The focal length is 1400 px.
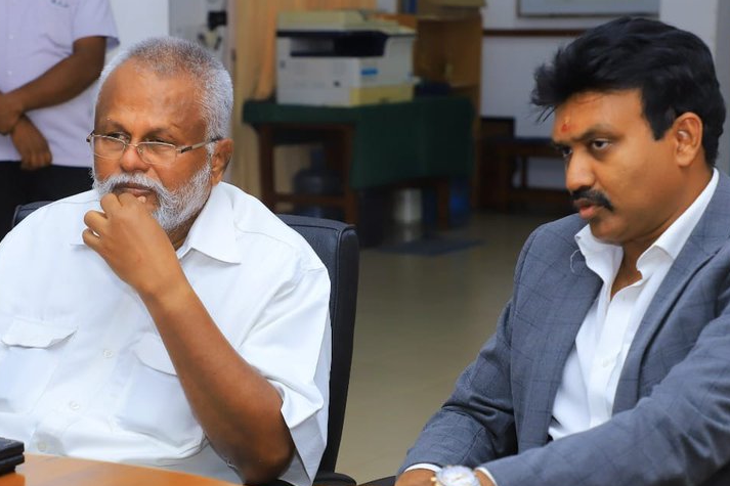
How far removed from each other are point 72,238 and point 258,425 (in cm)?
50

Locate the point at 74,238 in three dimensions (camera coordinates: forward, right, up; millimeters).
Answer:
(2168, -454, 7)

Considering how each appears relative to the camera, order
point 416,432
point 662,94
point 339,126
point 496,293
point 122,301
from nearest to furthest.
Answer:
point 662,94 < point 122,301 < point 416,432 < point 496,293 < point 339,126

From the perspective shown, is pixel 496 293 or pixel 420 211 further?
pixel 420 211

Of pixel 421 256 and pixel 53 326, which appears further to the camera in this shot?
pixel 421 256

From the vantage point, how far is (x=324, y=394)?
78.5 inches

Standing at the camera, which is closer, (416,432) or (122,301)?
(122,301)

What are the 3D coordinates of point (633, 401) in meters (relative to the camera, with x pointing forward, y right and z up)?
(1.70, 0.33, -0.19)

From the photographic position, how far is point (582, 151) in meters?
1.80

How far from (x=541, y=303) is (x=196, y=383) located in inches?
18.9

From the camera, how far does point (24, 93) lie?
4193 mm

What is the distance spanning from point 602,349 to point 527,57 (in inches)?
325

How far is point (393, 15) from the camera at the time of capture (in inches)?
353

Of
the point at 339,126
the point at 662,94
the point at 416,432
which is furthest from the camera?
the point at 339,126

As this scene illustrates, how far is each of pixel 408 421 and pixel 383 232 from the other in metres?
4.26

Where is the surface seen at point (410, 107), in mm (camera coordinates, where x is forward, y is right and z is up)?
(8474, 271, 814)

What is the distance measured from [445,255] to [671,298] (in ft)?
20.5

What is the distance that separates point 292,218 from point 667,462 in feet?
2.80

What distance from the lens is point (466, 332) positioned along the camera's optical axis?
590 centimetres

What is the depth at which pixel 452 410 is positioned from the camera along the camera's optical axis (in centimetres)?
197

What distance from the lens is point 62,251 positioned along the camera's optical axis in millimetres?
2162

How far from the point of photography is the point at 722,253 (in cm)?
170

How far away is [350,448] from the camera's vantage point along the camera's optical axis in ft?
13.6
